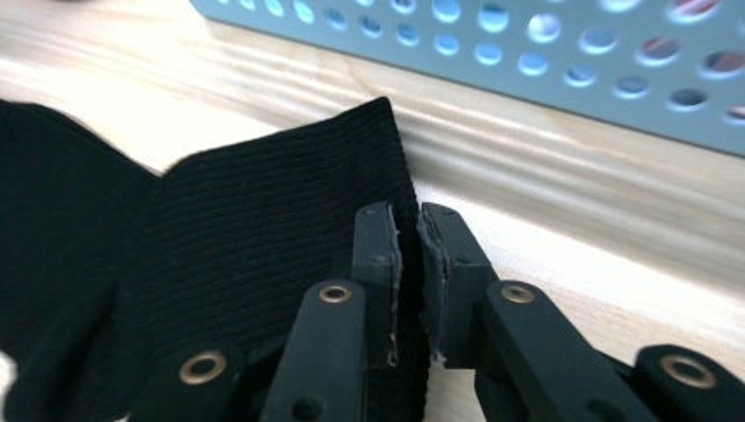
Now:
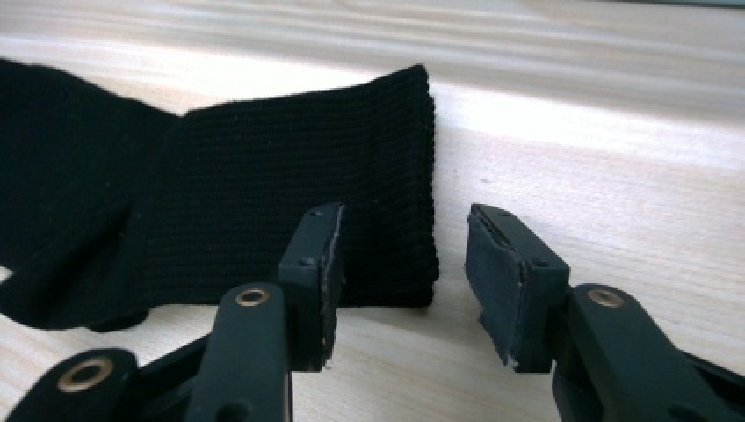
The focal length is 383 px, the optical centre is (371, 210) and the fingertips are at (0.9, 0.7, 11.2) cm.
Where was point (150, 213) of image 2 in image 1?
[138, 288]
